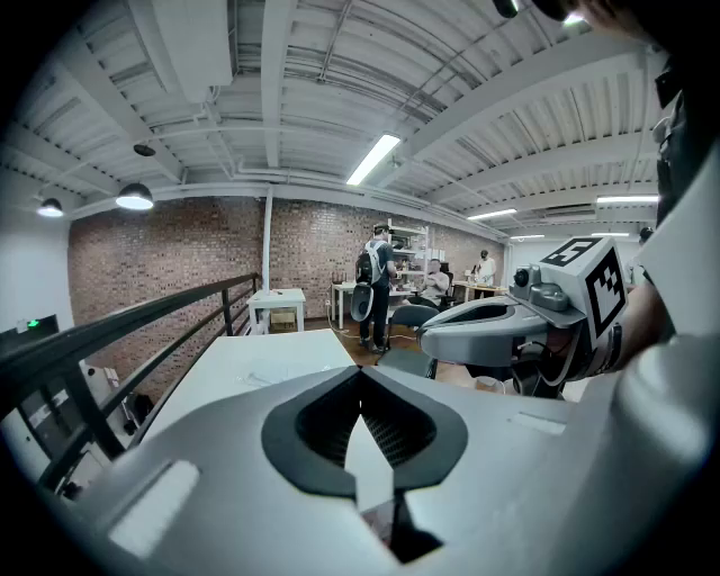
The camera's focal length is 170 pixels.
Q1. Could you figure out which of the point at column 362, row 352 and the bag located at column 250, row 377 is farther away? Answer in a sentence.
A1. Between the bag located at column 250, row 377 and the point at column 362, row 352, the one that lies farther from the camera is the point at column 362, row 352.

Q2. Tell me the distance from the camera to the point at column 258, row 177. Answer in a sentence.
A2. Measured from the camera, the point at column 258, row 177 is 2.21 m away.

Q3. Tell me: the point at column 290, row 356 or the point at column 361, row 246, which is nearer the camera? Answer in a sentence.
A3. Out of the point at column 290, row 356 and the point at column 361, row 246, closest to the camera is the point at column 290, row 356.

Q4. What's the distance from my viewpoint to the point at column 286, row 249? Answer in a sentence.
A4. Seen from the camera, the point at column 286, row 249 lies at a depth of 2.90 m.

